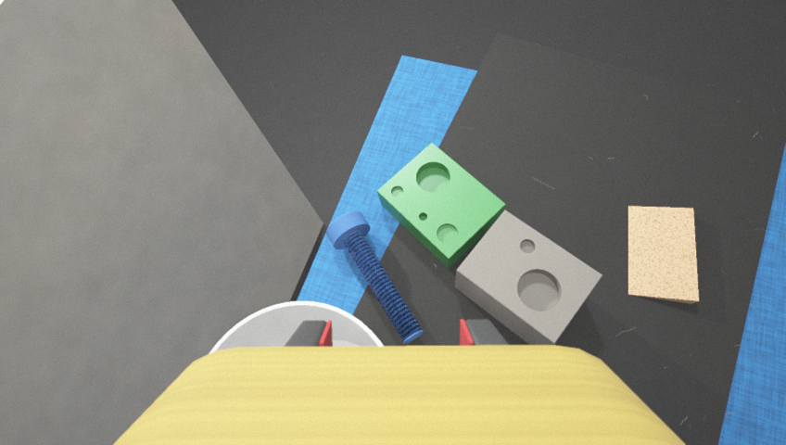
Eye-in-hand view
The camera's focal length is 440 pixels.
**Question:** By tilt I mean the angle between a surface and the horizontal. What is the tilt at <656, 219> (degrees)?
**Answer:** 13

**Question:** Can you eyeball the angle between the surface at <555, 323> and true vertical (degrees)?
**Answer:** 90

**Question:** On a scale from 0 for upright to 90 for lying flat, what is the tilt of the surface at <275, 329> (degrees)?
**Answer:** 5

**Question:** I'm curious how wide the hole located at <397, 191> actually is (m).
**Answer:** 0.011

